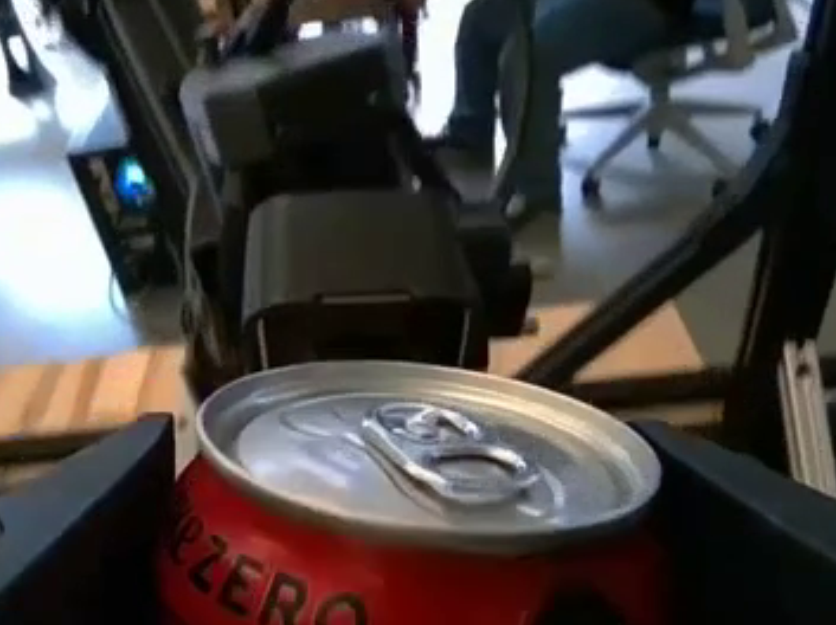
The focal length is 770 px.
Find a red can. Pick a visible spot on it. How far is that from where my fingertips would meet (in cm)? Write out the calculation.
Where the fingertips would meet: at (405, 458), depth ≈ 11.0 cm
Red can: at (413, 555), depth ≈ 7.5 cm
Ahead = object depth - fingertip depth = 7.5 - 11.0 = -3.5 cm
Right of the fingertips ≈ -0.2 cm
Down from the fingertips ≈ 0.3 cm
Distance = √(ahead² + right² + down²) = √((-3.5)² + (-0.2)² + 0.3²) = 3.5 cm
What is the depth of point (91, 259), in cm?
255.8
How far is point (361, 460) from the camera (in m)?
0.088
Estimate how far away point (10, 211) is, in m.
2.893
